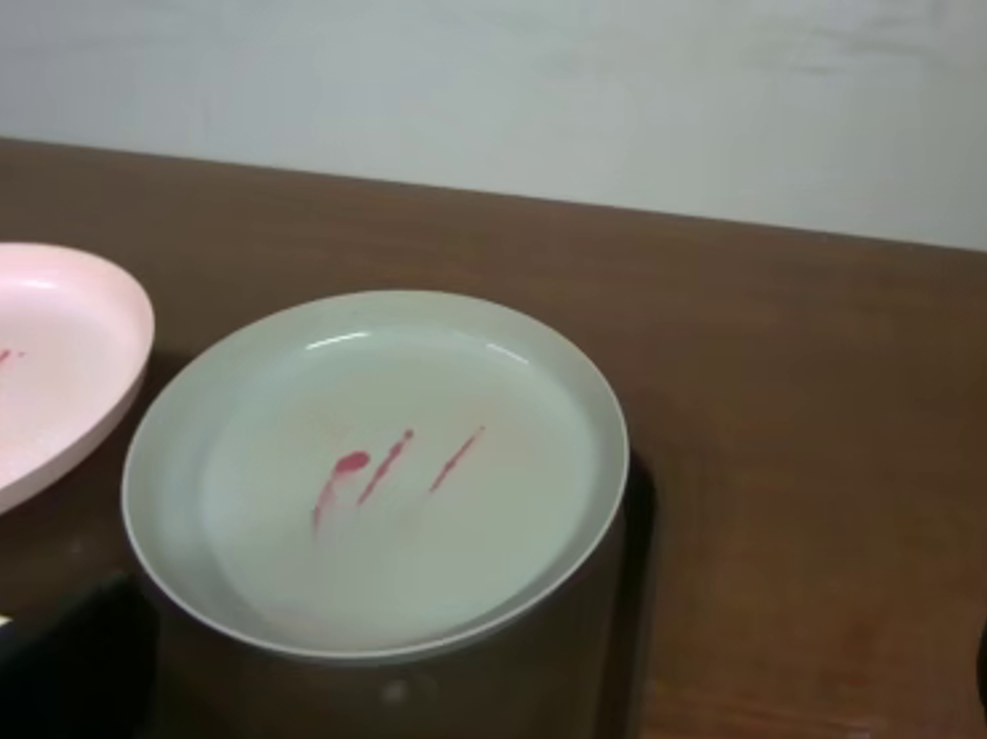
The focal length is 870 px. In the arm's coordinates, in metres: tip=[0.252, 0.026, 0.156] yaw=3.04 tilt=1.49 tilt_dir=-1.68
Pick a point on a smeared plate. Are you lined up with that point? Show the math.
Smeared plate: at (377, 457)
Going straight down, the gripper lands: below the image
Error right in the image ≈ -0.067 m
Error up in the image ≈ 0.211 m
Image right, in the arm's axes = (cos(yaw), sin(yaw)) = (cos(3.04), sin(3.04)) = (-0.995, 0.101)
Image up, in the arm's axes = (-sin(yaw), cos(yaw)) = (-0.101, -0.995)
Move = error right * image right + error up * image up = -0.067 * (-0.995, 0.101) + 0.211 * (-0.101, -0.995) = (0.045, -0.217) m
New position = tip + move = (0.252, 0.026) + (0.045, -0.217) = (0.297, -0.191) m
Length of the move = sqrt(0.045^2 + (-0.217)^2) = 0.222 m
Lined up (within 0.02 m)? 0.222 >= 0.02, so no
